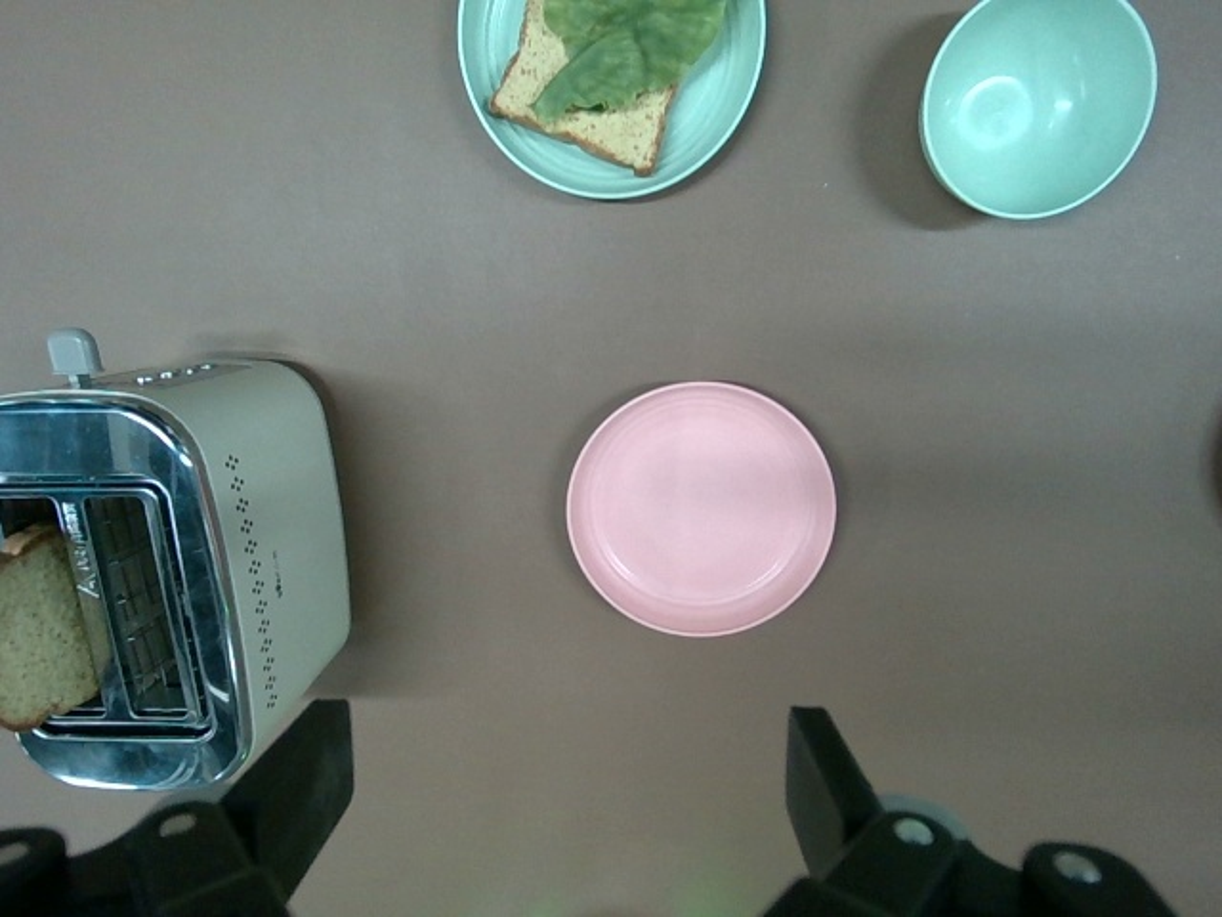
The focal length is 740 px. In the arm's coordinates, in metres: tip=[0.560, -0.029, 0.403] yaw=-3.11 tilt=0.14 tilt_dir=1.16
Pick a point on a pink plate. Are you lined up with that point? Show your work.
Pink plate: pixel (701, 505)
Spot straight below the gripper: (635, 434)
Offset right in the picture ~ 0.050 m
Offset up in the picture ~ -0.057 m
Picture right, in the arm's axes = (cos(yaw), sin(yaw)) = (cos(-3.11), sin(-3.11)) = (-1.000, -0.032)
Picture up, in the arm's axes = (-sin(yaw), cos(yaw)) = (0.032, -1.000)
Move = offset right * picture right + offset up * picture up = 0.050 * (-1.000, -0.032) + (-0.057) * (0.032, -1.000) = (-0.052, 0.055) m
New position = tip + move = (0.560, -0.029) + (-0.052, 0.055) = (0.508, 0.026) m
Length of the move = sqrt((-0.052)**2 + 0.055**2) = 0.076 m
Lined up (within 0.02 m)? 0.076 >= 0.02, so no
